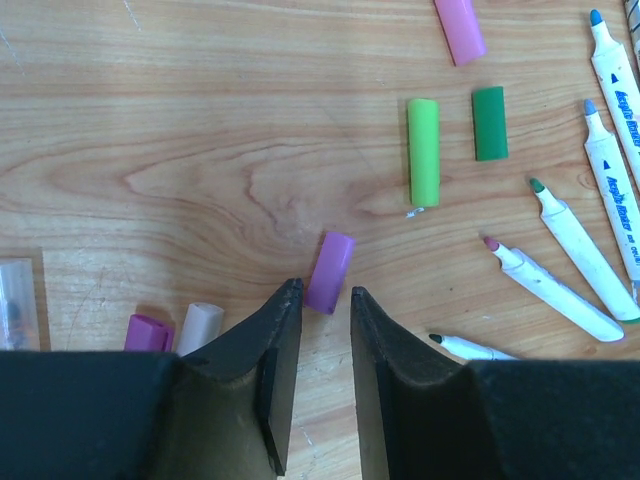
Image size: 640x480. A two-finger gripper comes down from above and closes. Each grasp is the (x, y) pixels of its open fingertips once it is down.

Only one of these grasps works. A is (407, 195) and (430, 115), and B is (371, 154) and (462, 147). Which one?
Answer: B

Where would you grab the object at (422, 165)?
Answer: [[382, 157], [453, 153]]

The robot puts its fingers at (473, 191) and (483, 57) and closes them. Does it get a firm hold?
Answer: No

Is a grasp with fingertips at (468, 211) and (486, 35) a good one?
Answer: No

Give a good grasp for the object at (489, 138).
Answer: [[456, 130], [509, 122]]

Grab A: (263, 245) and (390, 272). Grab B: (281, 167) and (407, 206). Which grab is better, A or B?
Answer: A

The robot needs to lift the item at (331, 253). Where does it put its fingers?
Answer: [[287, 262], [364, 281]]

